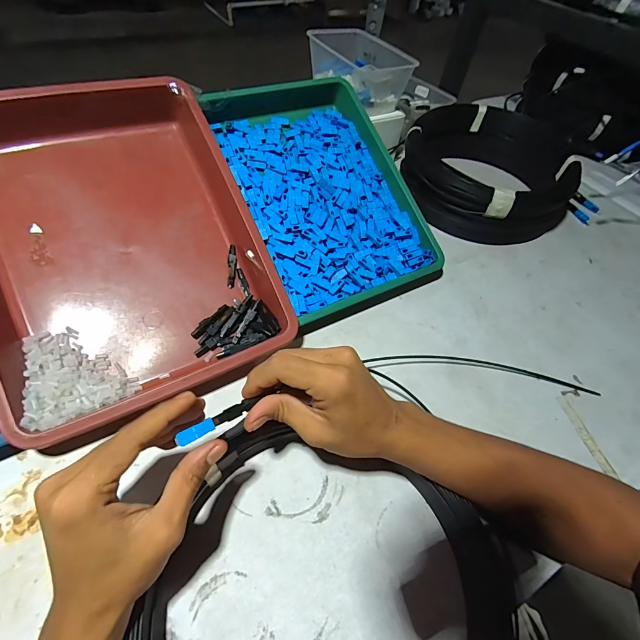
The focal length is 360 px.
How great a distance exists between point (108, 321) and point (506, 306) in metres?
0.48

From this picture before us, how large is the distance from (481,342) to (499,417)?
95mm

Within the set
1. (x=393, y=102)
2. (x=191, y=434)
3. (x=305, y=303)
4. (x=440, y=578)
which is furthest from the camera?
(x=393, y=102)

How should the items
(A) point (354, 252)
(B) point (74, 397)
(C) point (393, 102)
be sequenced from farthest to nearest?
(C) point (393, 102)
(A) point (354, 252)
(B) point (74, 397)

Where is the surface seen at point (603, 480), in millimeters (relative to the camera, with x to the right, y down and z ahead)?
(215, 122, 272)

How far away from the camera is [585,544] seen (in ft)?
0.84

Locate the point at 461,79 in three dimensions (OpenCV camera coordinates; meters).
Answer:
(0.327, -0.556, 0.824)

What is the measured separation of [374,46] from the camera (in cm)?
61.9

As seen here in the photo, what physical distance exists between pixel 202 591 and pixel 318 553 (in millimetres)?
91

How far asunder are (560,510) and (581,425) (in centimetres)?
15.6

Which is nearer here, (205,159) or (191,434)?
(191,434)

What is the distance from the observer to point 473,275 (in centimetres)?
49.6

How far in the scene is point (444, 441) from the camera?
0.898 ft

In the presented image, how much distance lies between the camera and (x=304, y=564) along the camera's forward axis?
286 mm

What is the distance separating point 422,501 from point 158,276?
1.171ft

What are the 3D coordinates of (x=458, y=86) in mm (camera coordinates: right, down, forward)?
(324, -546, 836)

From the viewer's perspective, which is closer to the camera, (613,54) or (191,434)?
(191,434)

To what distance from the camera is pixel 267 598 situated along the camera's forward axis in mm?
270

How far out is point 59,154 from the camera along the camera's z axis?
0.40 metres

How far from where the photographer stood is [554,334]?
17.84 inches

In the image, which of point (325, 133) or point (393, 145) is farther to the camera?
point (393, 145)

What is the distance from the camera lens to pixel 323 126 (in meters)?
0.51

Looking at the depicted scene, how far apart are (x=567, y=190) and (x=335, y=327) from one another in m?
0.44
